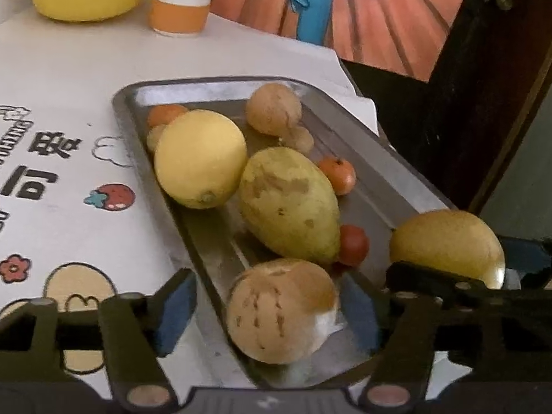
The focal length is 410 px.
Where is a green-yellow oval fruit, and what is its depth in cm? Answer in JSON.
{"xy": [287, 200], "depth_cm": 20.4}
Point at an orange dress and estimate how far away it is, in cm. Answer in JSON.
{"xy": [397, 31], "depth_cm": 87.0}
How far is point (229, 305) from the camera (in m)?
0.162
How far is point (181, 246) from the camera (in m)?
0.203
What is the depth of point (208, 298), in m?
0.181
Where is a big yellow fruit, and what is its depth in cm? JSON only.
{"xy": [202, 148], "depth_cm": 22.3}
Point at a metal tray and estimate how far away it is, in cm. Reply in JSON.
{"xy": [211, 242], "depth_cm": 22.6}
